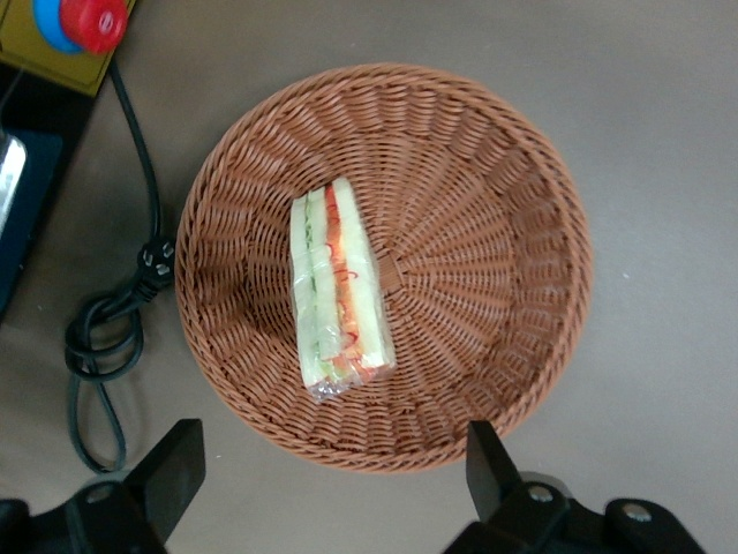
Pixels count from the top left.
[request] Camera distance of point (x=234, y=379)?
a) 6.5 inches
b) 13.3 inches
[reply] b
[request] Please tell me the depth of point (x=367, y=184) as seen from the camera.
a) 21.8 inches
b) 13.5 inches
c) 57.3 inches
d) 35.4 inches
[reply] b
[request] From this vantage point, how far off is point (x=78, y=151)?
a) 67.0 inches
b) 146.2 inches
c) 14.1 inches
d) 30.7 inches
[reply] c
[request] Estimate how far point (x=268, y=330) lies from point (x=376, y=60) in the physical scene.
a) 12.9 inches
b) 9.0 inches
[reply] b
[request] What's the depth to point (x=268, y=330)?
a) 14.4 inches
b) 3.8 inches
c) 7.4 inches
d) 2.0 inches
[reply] a
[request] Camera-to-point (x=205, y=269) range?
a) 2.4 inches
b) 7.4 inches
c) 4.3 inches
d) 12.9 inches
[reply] d
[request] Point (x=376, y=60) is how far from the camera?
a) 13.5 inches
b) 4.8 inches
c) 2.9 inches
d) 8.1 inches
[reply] a
